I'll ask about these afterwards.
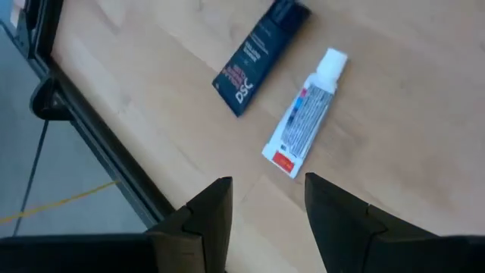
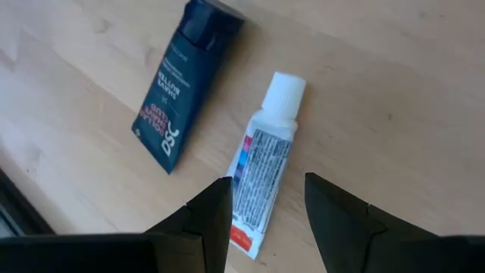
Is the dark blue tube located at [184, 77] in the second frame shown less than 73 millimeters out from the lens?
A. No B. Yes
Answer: A.
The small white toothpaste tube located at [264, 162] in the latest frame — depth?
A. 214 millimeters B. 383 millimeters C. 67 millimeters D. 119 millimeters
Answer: D.
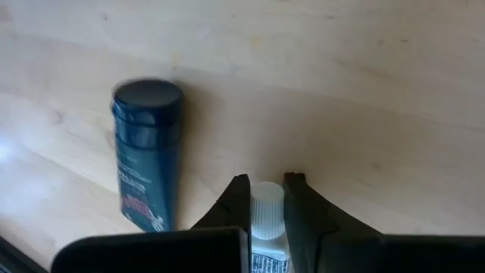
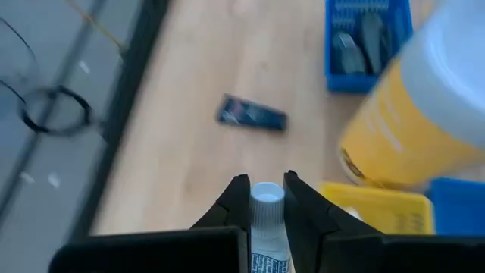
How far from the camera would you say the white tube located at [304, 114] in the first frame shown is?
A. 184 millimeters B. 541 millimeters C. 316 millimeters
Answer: A.
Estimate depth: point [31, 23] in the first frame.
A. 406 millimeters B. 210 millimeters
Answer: A.
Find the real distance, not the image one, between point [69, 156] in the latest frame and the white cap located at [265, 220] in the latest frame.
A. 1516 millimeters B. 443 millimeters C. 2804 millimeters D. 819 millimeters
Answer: A.
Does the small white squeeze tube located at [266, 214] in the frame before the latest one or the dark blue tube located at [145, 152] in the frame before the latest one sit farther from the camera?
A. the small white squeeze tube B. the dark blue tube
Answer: B.
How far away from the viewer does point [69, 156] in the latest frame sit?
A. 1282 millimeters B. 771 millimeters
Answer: A.
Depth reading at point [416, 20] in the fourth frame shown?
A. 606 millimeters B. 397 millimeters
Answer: B.
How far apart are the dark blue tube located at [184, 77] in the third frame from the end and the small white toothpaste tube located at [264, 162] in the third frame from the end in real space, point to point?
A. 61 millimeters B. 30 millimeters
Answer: A.
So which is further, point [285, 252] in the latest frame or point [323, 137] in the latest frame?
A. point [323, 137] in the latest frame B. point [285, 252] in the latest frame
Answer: A.
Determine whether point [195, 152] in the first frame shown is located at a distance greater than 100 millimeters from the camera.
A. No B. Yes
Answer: B.
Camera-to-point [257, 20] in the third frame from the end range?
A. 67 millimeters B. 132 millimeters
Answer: B.
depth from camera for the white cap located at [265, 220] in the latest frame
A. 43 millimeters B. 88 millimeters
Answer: B.
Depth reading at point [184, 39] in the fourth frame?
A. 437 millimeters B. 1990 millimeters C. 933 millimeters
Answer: A.
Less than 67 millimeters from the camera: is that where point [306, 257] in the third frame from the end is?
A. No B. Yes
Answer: A.
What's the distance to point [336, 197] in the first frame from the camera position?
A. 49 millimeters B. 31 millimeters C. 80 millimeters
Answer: C.
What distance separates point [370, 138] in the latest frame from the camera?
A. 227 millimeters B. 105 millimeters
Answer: A.
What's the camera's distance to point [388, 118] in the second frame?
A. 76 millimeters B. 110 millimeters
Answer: B.
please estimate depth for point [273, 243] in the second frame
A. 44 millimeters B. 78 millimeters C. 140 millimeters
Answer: C.
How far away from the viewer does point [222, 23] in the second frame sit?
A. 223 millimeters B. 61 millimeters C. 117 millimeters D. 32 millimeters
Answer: C.
